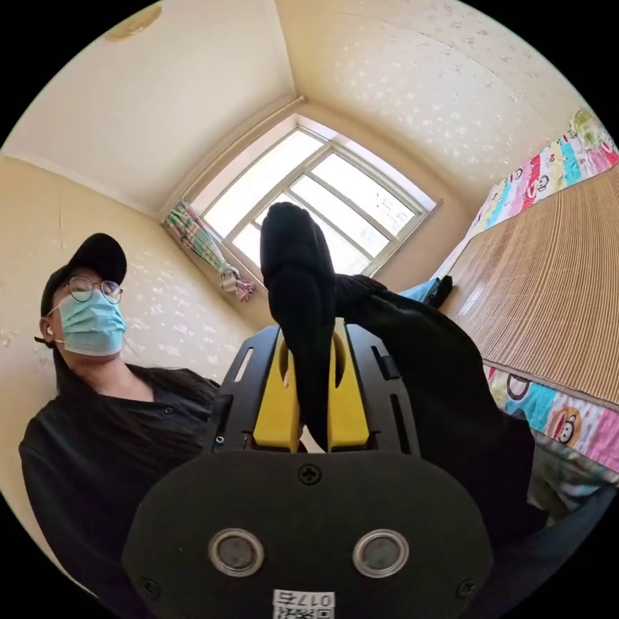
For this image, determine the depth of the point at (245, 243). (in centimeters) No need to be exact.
approximately 198 centimeters
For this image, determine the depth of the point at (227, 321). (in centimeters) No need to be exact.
approximately 142 centimeters
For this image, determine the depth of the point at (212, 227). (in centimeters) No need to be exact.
approximately 207 centimeters
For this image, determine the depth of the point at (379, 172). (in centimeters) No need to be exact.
approximately 176 centimeters
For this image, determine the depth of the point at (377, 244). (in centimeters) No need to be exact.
approximately 183 centimeters
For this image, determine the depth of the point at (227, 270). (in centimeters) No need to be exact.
approximately 164 centimeters
